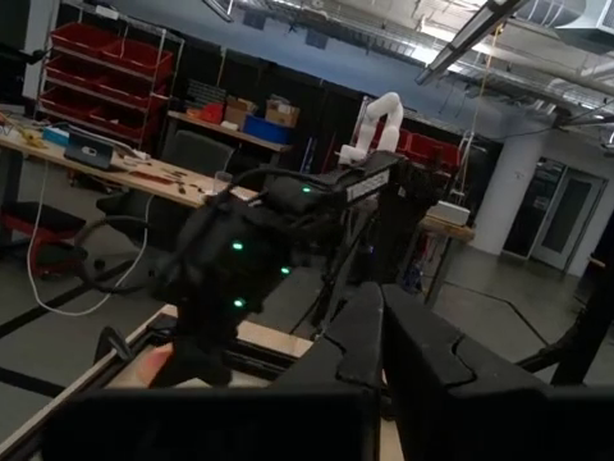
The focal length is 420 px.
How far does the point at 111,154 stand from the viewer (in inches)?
90.02

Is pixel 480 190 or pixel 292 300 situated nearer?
pixel 292 300

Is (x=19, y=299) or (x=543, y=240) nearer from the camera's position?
(x=19, y=299)

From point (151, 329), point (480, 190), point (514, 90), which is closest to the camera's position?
point (151, 329)

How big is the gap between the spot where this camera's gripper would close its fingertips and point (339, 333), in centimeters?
3.4

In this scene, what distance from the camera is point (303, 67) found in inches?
205.55

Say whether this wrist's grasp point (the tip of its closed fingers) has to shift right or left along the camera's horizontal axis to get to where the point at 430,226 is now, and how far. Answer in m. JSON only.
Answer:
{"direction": "right", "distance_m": 0.710}

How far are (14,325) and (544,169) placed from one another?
5934 millimetres

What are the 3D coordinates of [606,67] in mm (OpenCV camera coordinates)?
(2993, -1632, 3865)

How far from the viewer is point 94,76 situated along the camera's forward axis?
202.52 inches

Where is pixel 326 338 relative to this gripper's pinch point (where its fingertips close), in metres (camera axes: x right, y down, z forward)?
(-0.016, -0.001, -0.035)

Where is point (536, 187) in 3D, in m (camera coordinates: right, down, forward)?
(3.212, -0.601, 5.522)

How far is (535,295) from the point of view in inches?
197.11

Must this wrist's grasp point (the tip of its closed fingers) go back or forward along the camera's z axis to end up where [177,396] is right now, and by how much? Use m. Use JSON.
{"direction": "back", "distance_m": 0.071}

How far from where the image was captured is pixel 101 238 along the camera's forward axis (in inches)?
135.19

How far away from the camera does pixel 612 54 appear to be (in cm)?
373.6

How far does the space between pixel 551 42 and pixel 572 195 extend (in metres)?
2.325

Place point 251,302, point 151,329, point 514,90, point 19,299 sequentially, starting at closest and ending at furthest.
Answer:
1. point 251,302
2. point 151,329
3. point 19,299
4. point 514,90

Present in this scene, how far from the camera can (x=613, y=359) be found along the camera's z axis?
12.002 ft

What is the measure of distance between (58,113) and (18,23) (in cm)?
106.6

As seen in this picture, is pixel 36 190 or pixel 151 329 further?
pixel 36 190

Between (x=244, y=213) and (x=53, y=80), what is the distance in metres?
5.870

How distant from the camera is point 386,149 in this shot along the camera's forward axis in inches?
92.46

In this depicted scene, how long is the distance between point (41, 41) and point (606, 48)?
19.838ft

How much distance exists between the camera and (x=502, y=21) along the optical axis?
271.2 centimetres

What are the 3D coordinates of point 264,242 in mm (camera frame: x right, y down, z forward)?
(-42, 12, 424)

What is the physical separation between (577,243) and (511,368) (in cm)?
654.2
